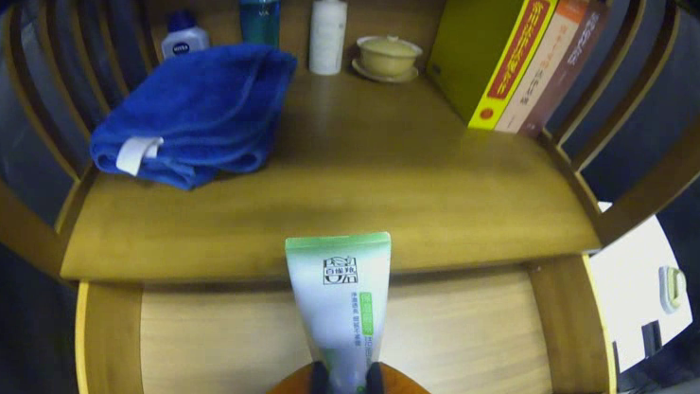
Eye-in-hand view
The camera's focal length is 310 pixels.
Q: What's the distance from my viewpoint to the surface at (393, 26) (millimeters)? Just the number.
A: 389
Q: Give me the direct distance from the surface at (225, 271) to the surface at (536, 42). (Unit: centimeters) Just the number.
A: 38.4
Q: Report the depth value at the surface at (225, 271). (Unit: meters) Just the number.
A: 0.201
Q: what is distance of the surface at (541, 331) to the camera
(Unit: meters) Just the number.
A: 0.310
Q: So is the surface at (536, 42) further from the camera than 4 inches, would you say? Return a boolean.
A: true
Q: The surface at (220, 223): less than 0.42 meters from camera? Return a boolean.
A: true
